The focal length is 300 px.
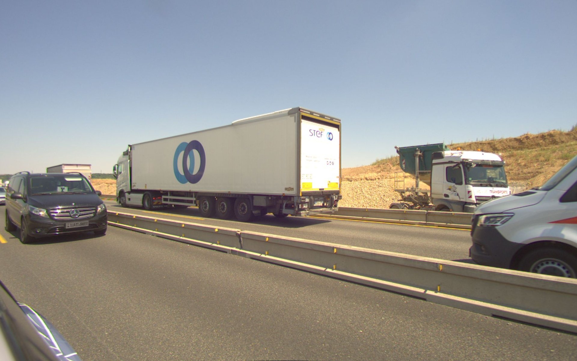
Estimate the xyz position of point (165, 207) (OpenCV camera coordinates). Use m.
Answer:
(-6.50, 1.48, 16.48)

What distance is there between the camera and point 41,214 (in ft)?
29.0

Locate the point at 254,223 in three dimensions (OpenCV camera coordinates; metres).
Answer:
(-1.15, 1.65, 11.65)

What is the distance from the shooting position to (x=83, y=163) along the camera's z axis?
3115cm

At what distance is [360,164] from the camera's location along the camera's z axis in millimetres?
11021

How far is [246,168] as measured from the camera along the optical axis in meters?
11.5

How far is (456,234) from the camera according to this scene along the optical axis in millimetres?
8719

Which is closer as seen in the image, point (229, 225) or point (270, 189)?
point (270, 189)

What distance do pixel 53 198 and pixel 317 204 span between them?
823cm

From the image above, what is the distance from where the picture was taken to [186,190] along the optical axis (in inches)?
567

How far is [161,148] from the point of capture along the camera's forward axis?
1610 centimetres

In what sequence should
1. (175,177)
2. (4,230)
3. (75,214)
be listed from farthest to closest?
(175,177), (4,230), (75,214)

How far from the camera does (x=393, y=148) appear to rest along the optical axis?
694 inches

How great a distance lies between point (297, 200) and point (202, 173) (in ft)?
17.3

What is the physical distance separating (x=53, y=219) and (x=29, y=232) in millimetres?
786

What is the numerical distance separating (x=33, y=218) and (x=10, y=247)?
4.59 feet

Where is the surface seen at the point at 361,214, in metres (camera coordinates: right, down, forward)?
(3.10, 1.36, 12.05)

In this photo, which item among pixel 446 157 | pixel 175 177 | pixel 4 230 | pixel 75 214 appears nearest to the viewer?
pixel 75 214

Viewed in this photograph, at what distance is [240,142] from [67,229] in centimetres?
658

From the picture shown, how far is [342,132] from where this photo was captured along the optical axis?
399 inches

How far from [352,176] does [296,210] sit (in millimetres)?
2336

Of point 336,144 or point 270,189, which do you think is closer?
point 336,144

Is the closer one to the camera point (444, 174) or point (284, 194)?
point (284, 194)
